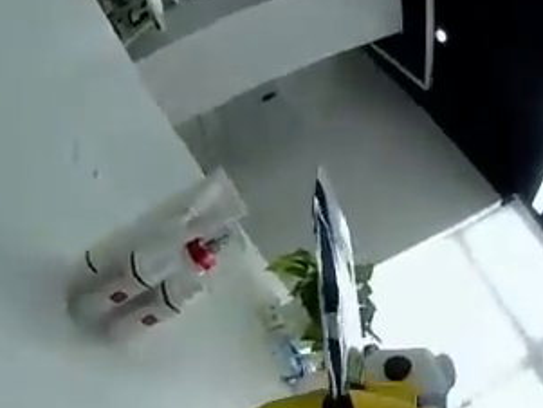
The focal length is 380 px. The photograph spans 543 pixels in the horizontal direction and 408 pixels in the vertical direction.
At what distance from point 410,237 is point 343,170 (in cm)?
81.1

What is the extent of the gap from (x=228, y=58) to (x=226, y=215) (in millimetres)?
2627

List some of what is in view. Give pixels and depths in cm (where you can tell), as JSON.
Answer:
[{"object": "green plant", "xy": [300, 284], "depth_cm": 121.0}, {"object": "bright window", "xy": [506, 327]}]

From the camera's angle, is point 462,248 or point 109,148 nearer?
point 109,148

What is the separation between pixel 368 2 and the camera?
2667mm

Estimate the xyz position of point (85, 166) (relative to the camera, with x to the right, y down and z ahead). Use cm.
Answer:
(-25.2, -5.0, 46.9)

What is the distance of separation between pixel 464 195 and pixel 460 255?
529 mm

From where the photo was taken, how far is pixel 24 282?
261 millimetres

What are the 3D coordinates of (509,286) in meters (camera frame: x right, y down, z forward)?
(1.733, 0.605, 2.359)

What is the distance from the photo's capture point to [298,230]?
2.983 metres

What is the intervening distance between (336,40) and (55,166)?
289.6cm

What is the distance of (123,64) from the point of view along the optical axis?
85.8 centimetres

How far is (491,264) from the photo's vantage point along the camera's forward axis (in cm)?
248.6

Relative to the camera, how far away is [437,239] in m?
2.690

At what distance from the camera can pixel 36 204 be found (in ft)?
1.072

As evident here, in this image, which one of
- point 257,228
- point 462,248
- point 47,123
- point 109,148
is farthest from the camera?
point 257,228

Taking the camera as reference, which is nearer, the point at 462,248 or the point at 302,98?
the point at 462,248

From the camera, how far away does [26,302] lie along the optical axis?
0.252m
